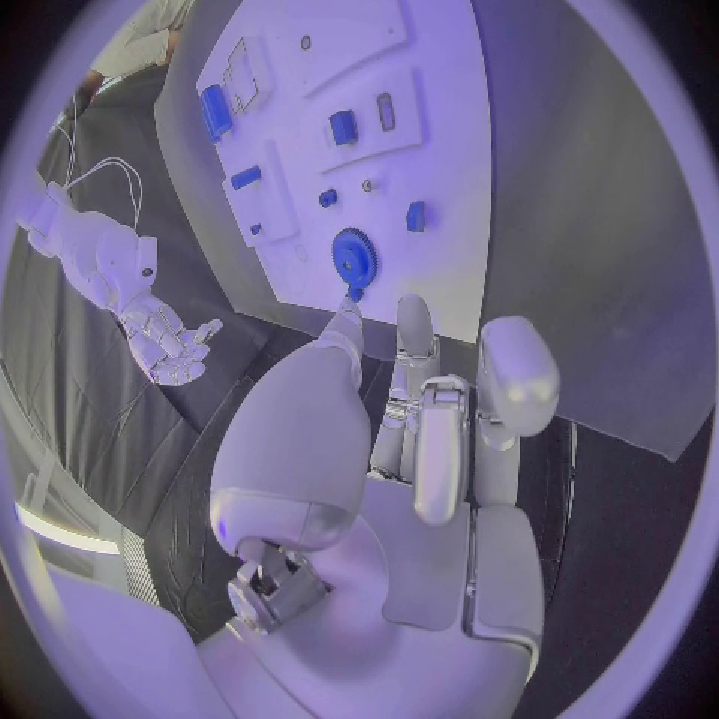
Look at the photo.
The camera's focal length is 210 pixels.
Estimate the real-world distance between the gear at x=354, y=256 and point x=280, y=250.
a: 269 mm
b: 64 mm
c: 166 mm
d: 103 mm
c
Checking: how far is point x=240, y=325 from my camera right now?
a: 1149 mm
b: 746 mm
a
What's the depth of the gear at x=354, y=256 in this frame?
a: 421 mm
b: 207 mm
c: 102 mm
b
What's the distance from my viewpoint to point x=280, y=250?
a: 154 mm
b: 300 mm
b
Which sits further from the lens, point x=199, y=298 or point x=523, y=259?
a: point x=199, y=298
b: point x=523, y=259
a
